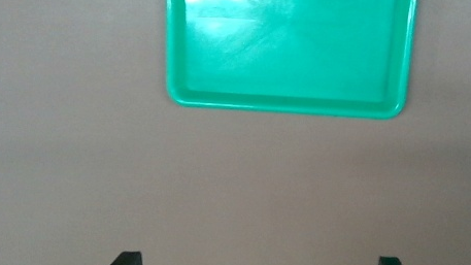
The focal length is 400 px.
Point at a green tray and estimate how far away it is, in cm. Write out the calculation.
Location: (293, 12)
Opposite edges: (168, 12), (413, 22)
Size in pixels = √((413 − 168)² + (22 − 12)²) = 245 px
True size ≈ 33.5 cm
Depth = focal length × true size ÷ size in pixels = 400 × 33.5 ÷ 245 = 54.7 cm
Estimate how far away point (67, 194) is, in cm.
64.2
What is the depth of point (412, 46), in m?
0.56
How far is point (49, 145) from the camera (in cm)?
62.4
